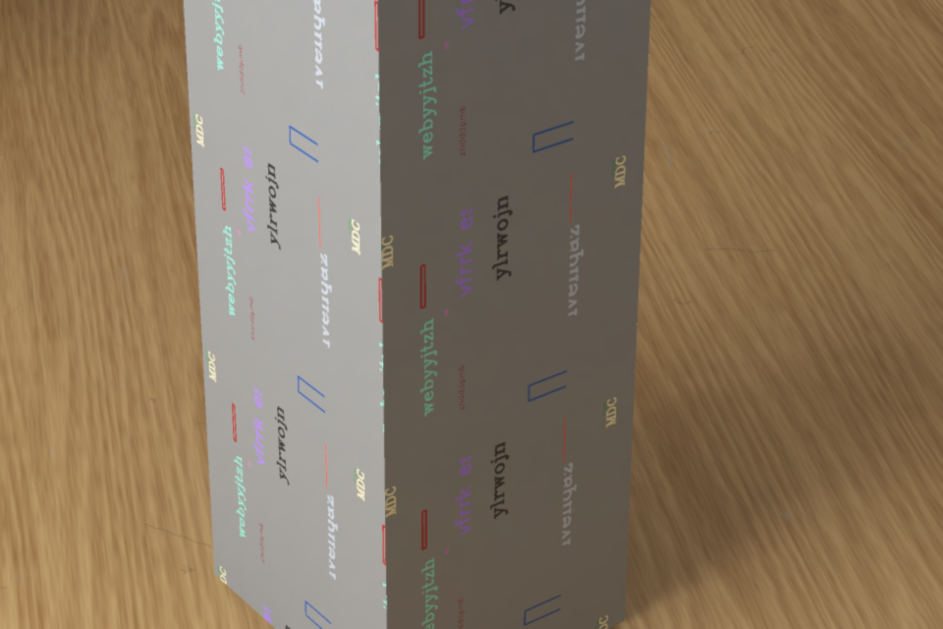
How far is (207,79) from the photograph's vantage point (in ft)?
1.88

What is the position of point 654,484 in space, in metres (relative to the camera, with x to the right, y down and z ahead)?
(0.048, 0.044, 0.684)

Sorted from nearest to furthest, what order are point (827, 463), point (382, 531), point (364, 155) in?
point (364, 155) < point (382, 531) < point (827, 463)

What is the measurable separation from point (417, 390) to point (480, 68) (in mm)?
72

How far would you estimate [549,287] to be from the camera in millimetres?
568

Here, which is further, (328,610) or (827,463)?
(827,463)

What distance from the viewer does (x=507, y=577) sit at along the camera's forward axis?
0.60 metres

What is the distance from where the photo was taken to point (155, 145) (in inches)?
33.56

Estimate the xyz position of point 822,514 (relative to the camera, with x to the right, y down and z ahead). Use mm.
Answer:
(90, 51, 672)

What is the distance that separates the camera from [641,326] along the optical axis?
0.75 metres

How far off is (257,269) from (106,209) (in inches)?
9.62

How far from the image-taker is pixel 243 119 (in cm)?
56.4

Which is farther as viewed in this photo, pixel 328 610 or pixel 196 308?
pixel 196 308

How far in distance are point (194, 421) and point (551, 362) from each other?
16.2cm

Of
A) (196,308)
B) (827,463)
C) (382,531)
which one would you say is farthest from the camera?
(196,308)

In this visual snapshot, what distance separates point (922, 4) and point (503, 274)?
1.444ft

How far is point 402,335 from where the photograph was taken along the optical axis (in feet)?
1.79

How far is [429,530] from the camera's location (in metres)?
0.58

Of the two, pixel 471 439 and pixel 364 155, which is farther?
pixel 471 439

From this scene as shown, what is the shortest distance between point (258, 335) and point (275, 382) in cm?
1.1

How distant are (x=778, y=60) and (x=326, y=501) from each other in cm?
37.7

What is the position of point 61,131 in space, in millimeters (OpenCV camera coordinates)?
(-134, -60, 862)

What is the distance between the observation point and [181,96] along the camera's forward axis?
88.5 cm
